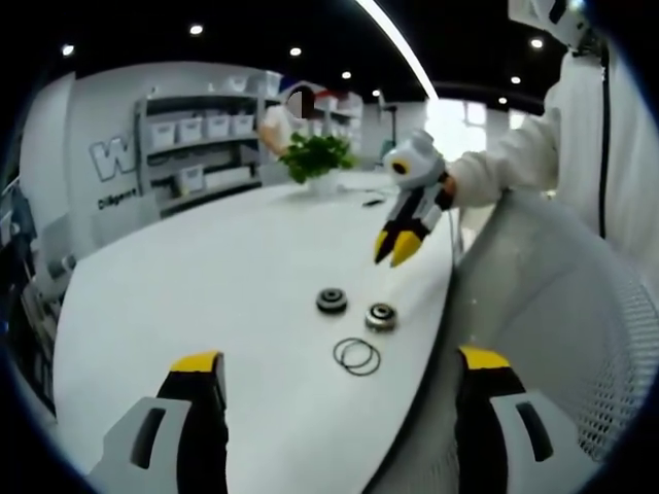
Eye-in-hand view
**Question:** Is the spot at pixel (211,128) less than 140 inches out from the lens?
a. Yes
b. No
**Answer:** a

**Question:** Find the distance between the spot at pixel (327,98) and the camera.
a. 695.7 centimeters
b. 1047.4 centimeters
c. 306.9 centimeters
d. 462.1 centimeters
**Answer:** c

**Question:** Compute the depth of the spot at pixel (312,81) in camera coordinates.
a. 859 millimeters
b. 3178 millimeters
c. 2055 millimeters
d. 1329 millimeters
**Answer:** b

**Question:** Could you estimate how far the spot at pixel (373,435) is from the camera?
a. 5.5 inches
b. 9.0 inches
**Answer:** a

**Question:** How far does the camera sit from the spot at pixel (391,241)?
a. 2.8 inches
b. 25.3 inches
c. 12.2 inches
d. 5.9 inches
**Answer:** c

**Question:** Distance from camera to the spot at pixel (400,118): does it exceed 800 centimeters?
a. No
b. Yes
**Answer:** a

